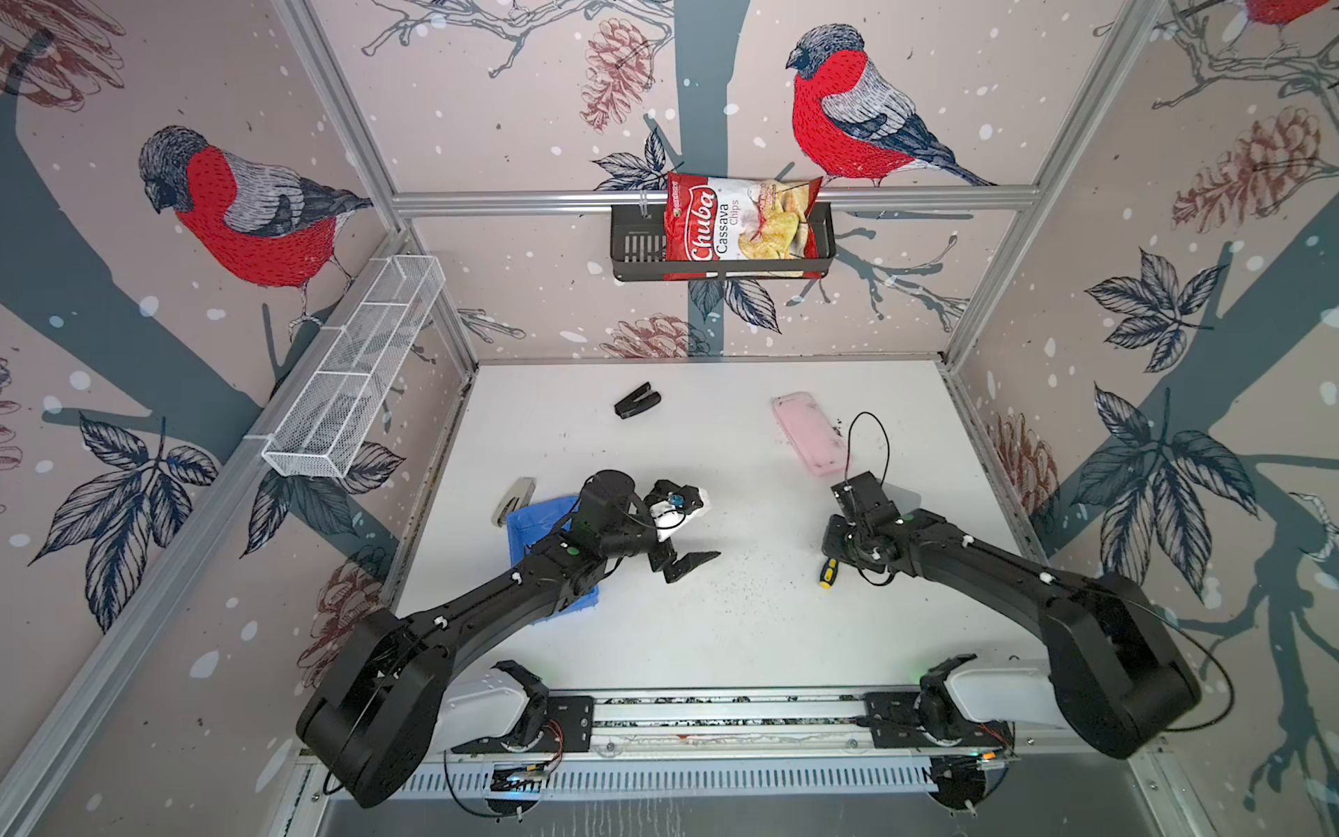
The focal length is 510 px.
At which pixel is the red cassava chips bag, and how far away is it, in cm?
(708, 219), 89.2 cm
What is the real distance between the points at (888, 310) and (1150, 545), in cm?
64.4
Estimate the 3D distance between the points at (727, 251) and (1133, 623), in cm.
71.9
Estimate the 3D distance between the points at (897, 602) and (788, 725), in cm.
27.5
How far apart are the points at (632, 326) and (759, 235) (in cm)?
42.3
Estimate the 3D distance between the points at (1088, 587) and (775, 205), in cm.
68.2
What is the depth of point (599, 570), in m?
0.647
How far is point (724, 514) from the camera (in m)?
0.970
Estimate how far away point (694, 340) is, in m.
1.239
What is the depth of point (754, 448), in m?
1.058
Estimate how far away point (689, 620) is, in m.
0.855
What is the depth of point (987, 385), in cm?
114.1
